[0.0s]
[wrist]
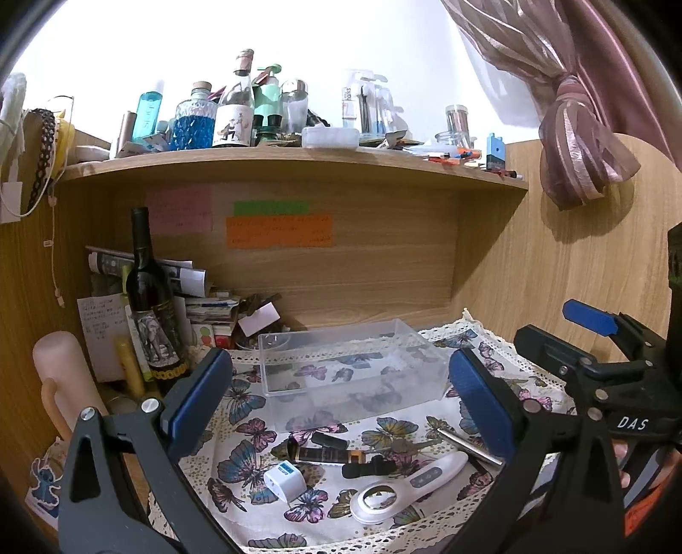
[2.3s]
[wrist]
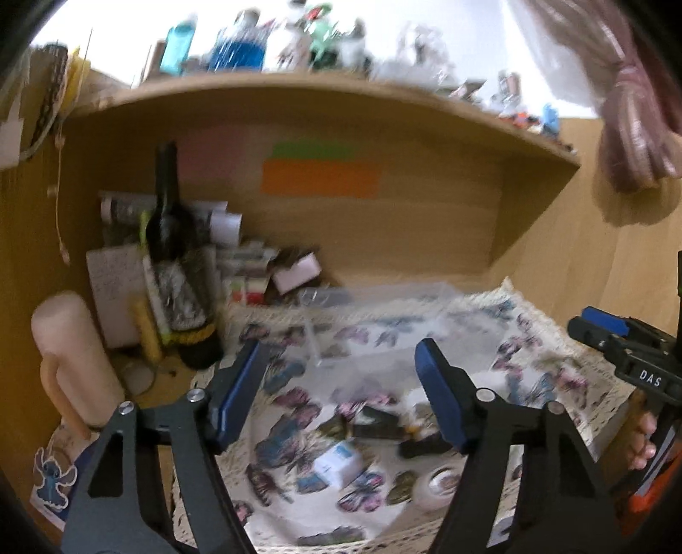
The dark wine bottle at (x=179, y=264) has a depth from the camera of 25 centimetres.
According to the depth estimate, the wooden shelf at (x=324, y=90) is 21 centimetres from the camera.
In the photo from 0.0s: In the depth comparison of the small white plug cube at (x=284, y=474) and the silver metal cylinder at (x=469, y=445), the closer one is the small white plug cube.
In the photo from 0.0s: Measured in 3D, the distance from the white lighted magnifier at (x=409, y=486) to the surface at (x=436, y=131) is 69 centimetres.
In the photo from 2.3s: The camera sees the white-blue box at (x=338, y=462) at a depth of 18 centimetres.
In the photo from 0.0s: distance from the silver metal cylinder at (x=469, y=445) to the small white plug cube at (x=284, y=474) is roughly 22 centimetres
